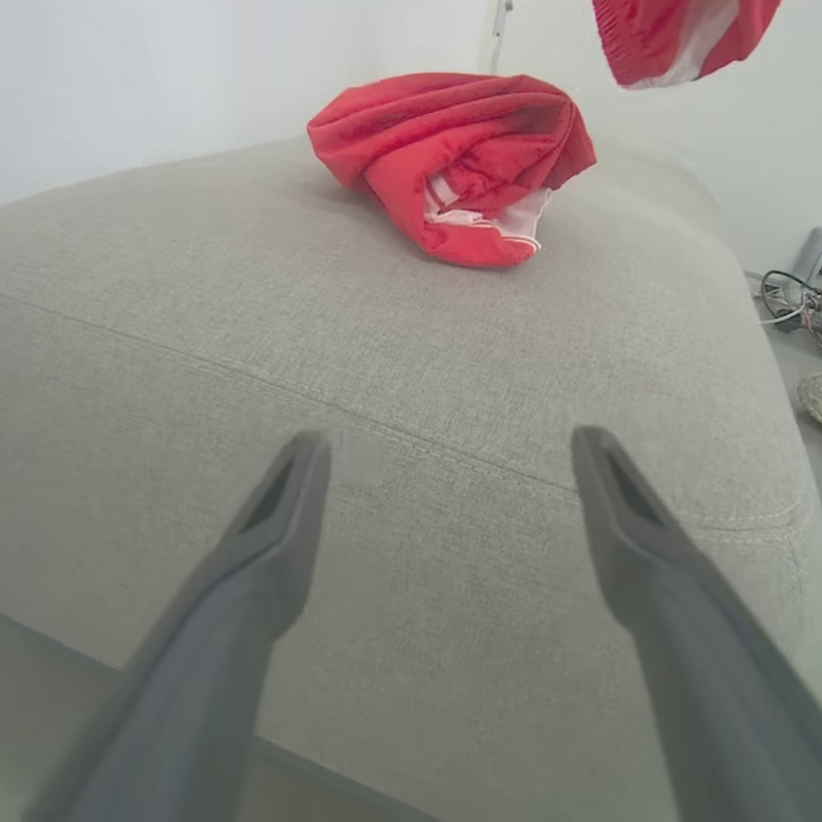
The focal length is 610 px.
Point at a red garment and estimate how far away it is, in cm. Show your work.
Pixel: (462, 143)
Edges: (393, 222), (511, 77)
Apparent size = √((511 - 393)² + (222 - 77)²) = 187 px
Actual size ≈ 11.8 cm
Depth = focal length · actual size / apparent size = 610 · 11.8 / 187 = 38.5 cm
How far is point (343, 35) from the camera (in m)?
0.954
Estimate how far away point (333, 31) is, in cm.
92.2
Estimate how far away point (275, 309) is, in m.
0.309
